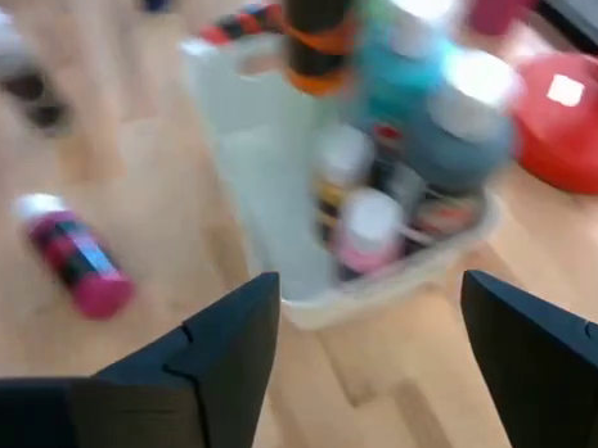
- What depth does the camera see pixel x=310, y=367 at?
- 26.4 centimetres.
- Give the 3D distance separating pixel x=127, y=272 and pixel x=61, y=120.
- 15.2 centimetres.
- How far is pixel x=127, y=330 away from pixel x=408, y=126?
- 21.9 centimetres.
- Tell me which of pixel x=376, y=44 and pixel x=547, y=189 is more distant from the lens.
- Pixel x=547, y=189.
- What is the true 3D distance from pixel x=310, y=367 to pixel x=547, y=189?
- 23.3 centimetres.
- Which is further into the scene, pixel x=61, y=120 or pixel x=127, y=272?
- Pixel x=61, y=120.
